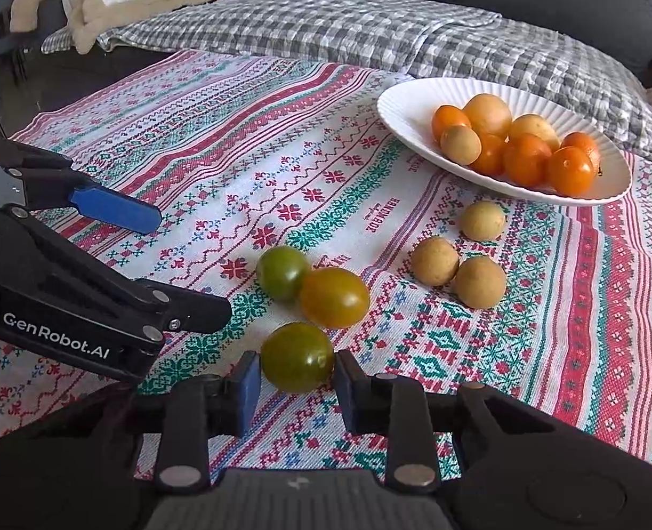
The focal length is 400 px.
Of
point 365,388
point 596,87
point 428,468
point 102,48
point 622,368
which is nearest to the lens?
point 428,468

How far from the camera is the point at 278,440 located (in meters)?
0.14

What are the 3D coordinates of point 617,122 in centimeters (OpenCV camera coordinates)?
(31.5, -15.1, 31.9)

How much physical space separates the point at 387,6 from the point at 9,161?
2.085 feet

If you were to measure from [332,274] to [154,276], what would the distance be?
0.10 m

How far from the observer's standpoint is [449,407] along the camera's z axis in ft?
0.30

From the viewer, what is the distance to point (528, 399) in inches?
5.95

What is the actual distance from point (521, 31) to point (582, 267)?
2.121 feet

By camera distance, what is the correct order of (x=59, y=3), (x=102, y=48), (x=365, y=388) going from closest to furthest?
1. (x=365, y=388)
2. (x=102, y=48)
3. (x=59, y=3)

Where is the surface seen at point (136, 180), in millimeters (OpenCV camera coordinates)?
(-145, -66, 277)

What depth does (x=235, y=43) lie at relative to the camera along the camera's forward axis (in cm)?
53.8

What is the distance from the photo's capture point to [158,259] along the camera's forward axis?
208 mm

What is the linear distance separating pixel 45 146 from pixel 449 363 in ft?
1.44

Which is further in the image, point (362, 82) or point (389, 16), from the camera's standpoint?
point (389, 16)

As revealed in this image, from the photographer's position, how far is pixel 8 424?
127 millimetres

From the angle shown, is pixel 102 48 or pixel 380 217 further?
pixel 102 48

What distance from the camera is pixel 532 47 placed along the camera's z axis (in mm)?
448

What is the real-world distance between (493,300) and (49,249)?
19.0cm

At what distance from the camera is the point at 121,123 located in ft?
1.20

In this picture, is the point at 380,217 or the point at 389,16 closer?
the point at 380,217

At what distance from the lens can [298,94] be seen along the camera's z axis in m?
0.39

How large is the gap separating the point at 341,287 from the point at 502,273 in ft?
0.27

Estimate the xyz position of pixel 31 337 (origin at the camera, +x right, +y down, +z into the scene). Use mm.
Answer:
(-80, 20, 85)
